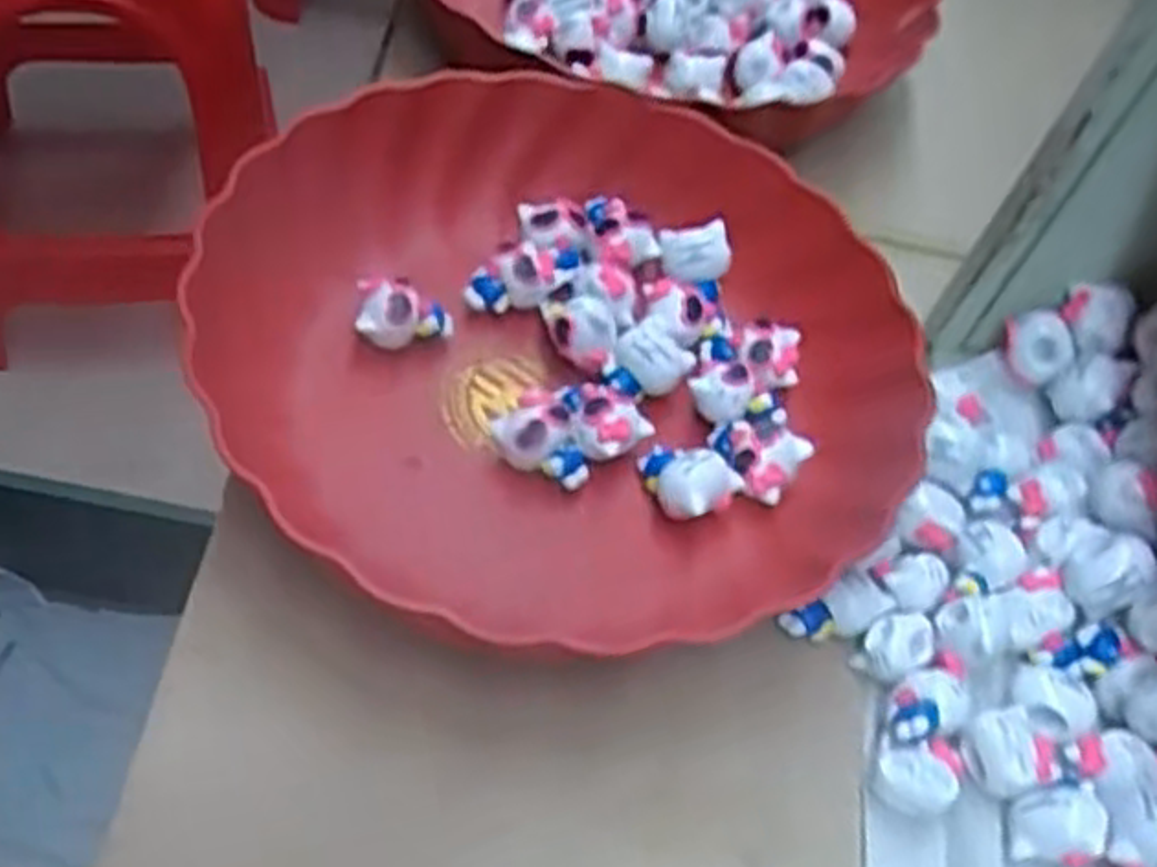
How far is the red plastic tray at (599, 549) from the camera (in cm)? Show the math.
Edge pixels: (186, 372), (930, 377)
Physical size ≈ 26.0 cm
Size in pixels = √((930 - 186)² + (377 - 372)²) = 744 px
Focal length ≈ 1160 px
Depth = focal length · physical size / size in pixels = 1160 · 26.0 / 744 = 40.5 cm
